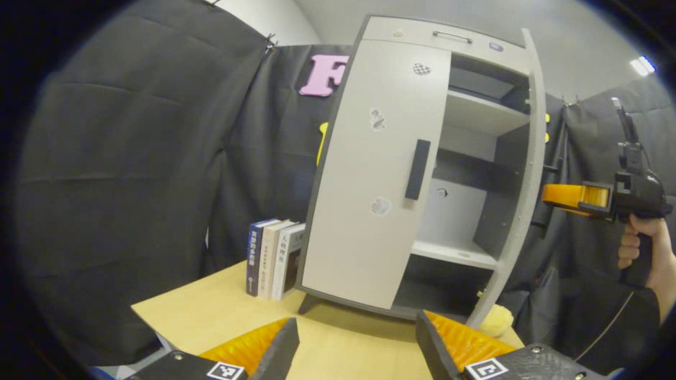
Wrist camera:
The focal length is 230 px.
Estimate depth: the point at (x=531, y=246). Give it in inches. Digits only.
30.3

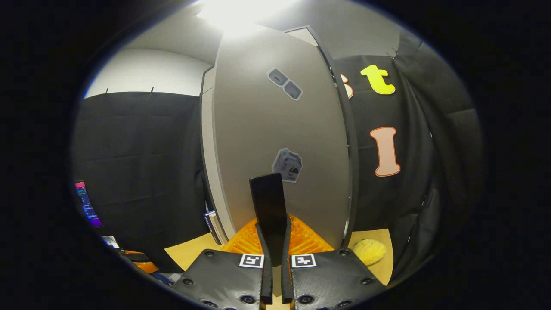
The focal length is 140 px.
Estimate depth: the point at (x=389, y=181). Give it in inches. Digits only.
9.1

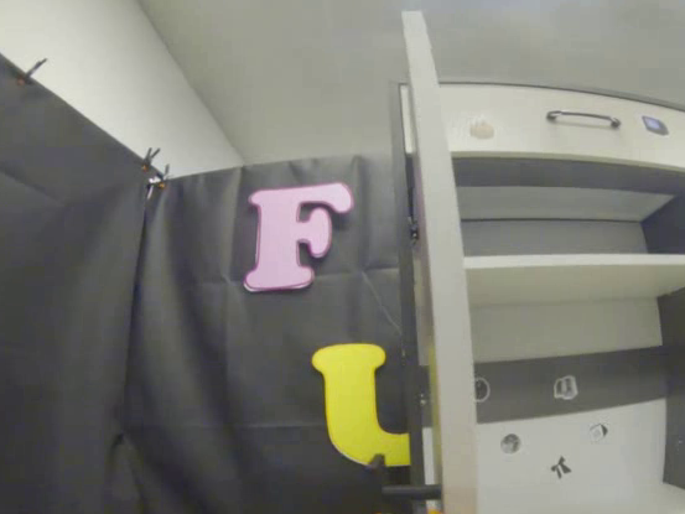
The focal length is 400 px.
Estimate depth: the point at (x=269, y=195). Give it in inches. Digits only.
41.6

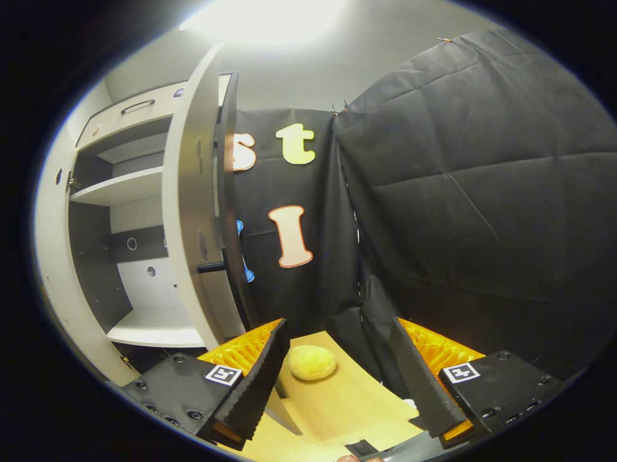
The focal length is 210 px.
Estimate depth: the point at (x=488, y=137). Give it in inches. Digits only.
4.9

